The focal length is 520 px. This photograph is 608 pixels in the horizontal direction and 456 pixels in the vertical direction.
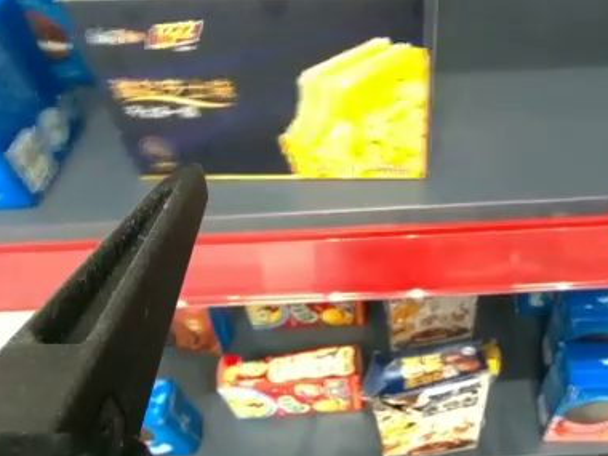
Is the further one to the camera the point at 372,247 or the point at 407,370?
the point at 407,370

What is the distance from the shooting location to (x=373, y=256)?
0.267m

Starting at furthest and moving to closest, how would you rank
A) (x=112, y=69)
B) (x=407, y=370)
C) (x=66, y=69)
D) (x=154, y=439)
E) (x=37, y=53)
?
(x=154, y=439) > (x=407, y=370) > (x=66, y=69) > (x=37, y=53) > (x=112, y=69)

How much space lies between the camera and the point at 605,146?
0.909ft

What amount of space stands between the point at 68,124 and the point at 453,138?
0.751ft

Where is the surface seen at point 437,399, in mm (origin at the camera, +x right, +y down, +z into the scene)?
(125, 160, 480)

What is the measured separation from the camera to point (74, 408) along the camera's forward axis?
0.240 ft

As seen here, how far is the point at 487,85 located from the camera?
326 mm

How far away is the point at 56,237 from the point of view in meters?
0.288

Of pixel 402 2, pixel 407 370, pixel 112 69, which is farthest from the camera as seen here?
pixel 407 370

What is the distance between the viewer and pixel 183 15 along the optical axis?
0.227 metres

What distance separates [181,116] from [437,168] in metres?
0.136

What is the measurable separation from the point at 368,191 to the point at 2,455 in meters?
0.226

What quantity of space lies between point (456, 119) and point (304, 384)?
1.200 feet

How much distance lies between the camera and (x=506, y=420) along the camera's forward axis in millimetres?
585

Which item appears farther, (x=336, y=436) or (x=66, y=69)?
(x=336, y=436)

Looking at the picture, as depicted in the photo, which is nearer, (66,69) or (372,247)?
(372,247)

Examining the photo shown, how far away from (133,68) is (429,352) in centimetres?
36.9

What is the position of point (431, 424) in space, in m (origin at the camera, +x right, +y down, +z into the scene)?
(0.128, 0.197, 0.514)

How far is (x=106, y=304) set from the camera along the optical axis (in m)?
0.090

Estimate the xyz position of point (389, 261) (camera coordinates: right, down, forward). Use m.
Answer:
(0.045, 0.017, 0.267)

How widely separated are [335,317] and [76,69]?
0.433 m

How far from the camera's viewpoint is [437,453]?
56.9 centimetres
